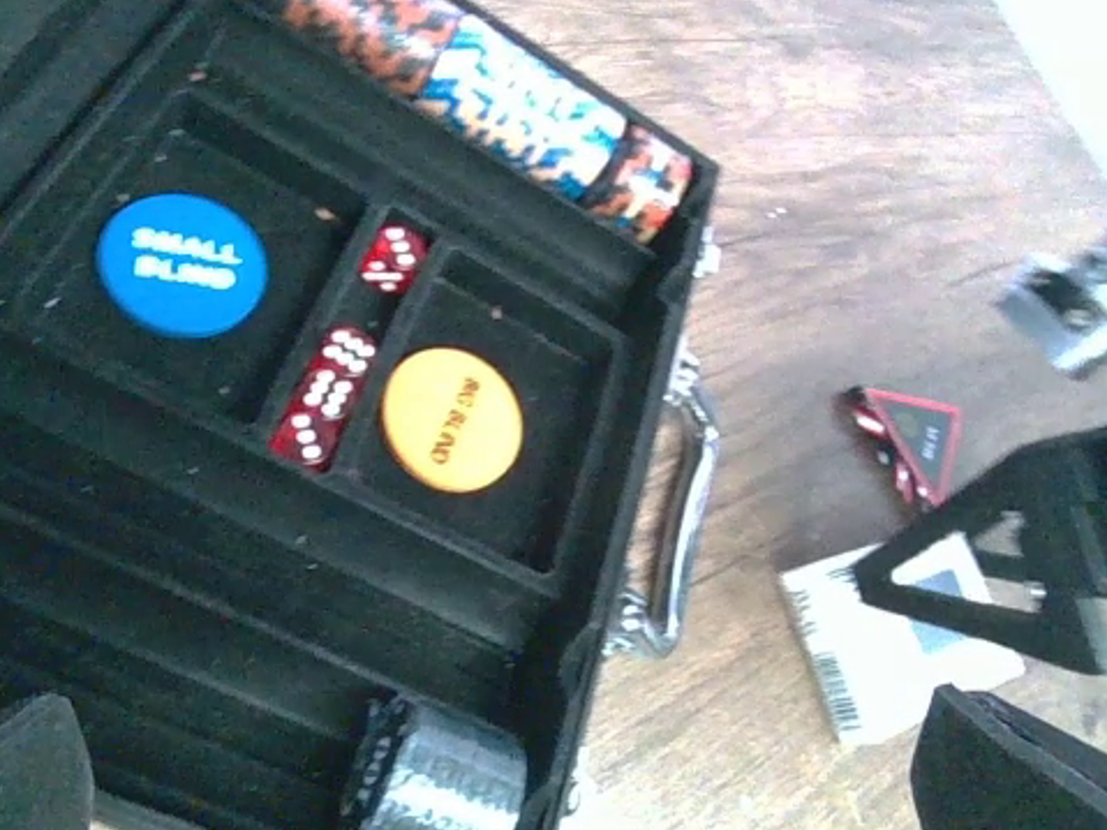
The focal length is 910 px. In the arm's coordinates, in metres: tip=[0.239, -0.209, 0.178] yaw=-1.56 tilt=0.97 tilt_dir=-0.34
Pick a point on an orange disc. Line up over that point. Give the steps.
Orange disc: pixel (463, 415)
Where the gripper would land: (235, 810)
Offset right in the picture ≈ 0.062 m
Offset up in the picture ≈ 0.121 m
Picture right, in the arm's axes = (cos(yaw), sin(yaw)) = (cos(-1.56), sin(-1.56)) = (0.011, -1.000)
Picture up, in the arm's axes = (-sin(yaw), cos(yaw)) = (1.000, 0.011)
Move = offset right × picture right + offset up × picture up = 0.062 × (0.011, -1.000) + 0.121 × (1.000, 0.011) = (0.122, -0.061) m
New position = tip + move = (0.239, -0.209) + (0.122, -0.061) = (0.361, -0.270) m
Length of the move = √(0.122² + (-0.061)²) = 0.136 m
Lined up already (within 0.02 m)? 0.136 ≥ 0.02, so no
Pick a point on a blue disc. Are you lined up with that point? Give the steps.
Blue disc: pixel (181, 262)
Where the gripper would land: (235, 810)
Offset right in the picture ≈ -0.032 m
Offset up in the picture ≈ 0.152 m
Picture right, in the arm's axes = (cos(yaw), sin(yaw)) = (cos(-1.56), sin(-1.56)) = (0.011, -1.000)
Picture up, in the arm's axes = (-sin(yaw), cos(yaw)) = (1.000, 0.011)
Move = offset right × picture right + offset up × picture up = -0.032 × (0.011, -1.000) + 0.152 × (1.000, 0.011) = (0.152, 0.034) m
New position = tip + move = (0.239, -0.209) + (0.152, 0.034) = (0.391, -0.175) m
Length of the move = √(0.152² + 0.034²) = 0.156 m
Lined up (within 0.02 m)? 0.156 ≥ 0.02, so no
